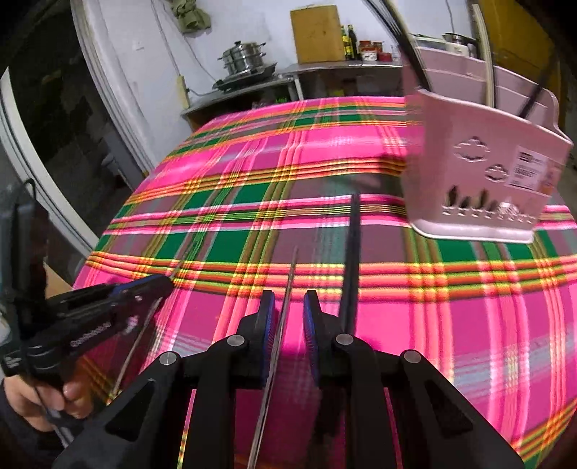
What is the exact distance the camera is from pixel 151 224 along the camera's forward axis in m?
0.27

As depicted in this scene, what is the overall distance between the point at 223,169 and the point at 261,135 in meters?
0.12

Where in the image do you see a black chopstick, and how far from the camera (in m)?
(352, 249), 0.165 m

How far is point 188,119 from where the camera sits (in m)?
1.18

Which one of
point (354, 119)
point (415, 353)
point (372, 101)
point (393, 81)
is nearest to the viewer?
point (415, 353)

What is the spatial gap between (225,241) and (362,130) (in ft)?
0.83

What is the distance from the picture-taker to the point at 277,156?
288 mm

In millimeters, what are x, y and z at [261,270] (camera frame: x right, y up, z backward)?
(-20, -22, -175)

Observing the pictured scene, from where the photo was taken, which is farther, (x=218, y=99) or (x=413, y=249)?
(x=218, y=99)

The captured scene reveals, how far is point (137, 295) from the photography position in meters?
0.14

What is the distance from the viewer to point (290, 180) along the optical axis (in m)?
0.24

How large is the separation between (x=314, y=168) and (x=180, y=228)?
173mm

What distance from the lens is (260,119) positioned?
0.44 m

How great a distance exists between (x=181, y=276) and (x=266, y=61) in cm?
165.4

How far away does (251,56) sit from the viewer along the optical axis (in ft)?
3.12

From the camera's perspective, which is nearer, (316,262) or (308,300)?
(308,300)

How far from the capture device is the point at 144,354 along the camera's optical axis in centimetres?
14.6

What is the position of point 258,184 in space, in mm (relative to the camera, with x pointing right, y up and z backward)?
(-34, 69, -257)

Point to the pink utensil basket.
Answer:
(480, 180)
